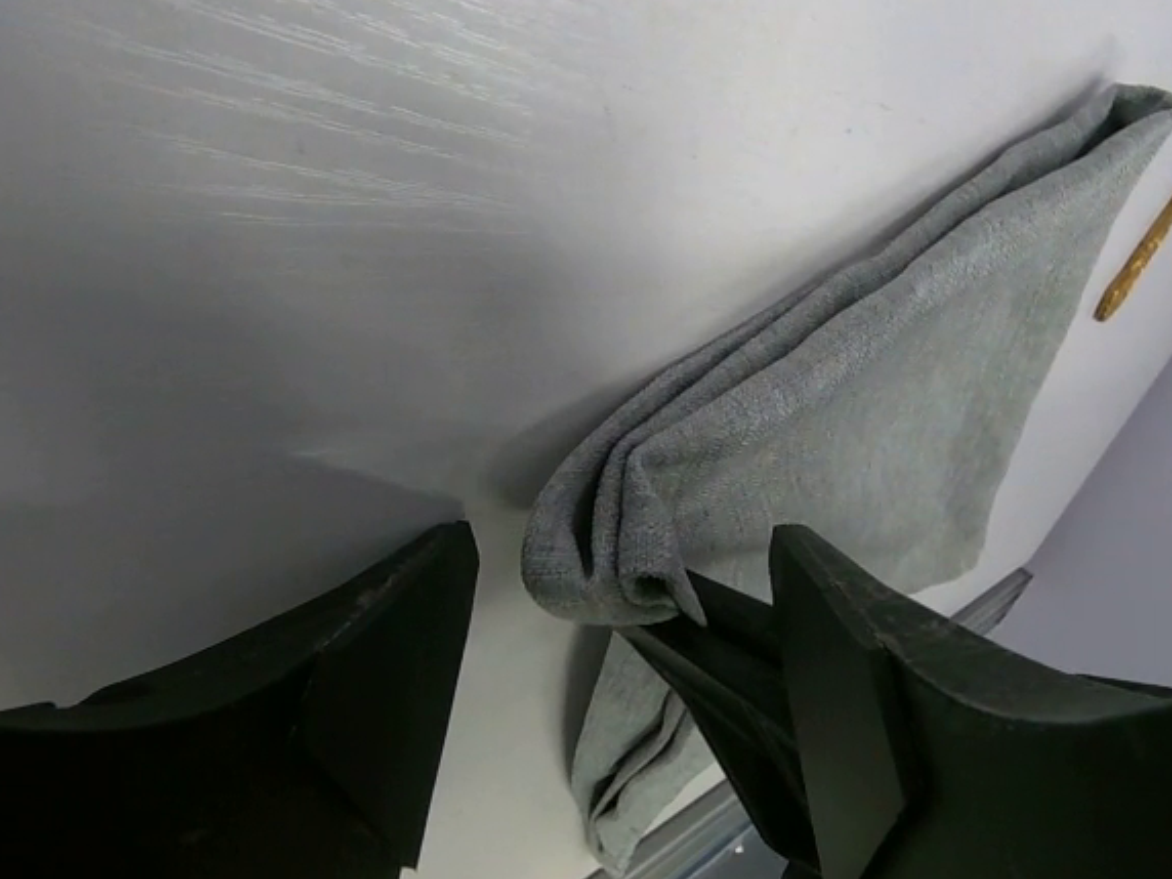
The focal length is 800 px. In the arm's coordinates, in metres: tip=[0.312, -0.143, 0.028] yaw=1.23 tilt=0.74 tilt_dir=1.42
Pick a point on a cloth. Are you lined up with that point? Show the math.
Cloth: pixel (857, 414)
Going straight down, the gripper lands at: (591, 510)
Gap right in the image ~ 0.095 m
Gap up in the image ~ -0.034 m (measured in the arm's xy plane; from this camera angle, the point appears above the landing spot)
Image right, in the arm's axes = (cos(yaw), sin(yaw)) = (cos(1.23), sin(1.23)) = (0.334, 0.942)
Image up, in the arm's axes = (-sin(yaw), cos(yaw)) = (-0.942, 0.334)
Move = gap right * image right + gap up * image up = 0.095 * (0.334, 0.942) + (-0.034) * (-0.942, 0.334) = (0.064, 0.078) m
New position = tip + move = (0.312, -0.143) + (0.064, 0.078) = (0.376, -0.065) m
Distance to move = sqrt(0.064**2 + 0.078**2) = 0.101 m
Lined up (within 0.02 m)? 0.101 >= 0.02, so no
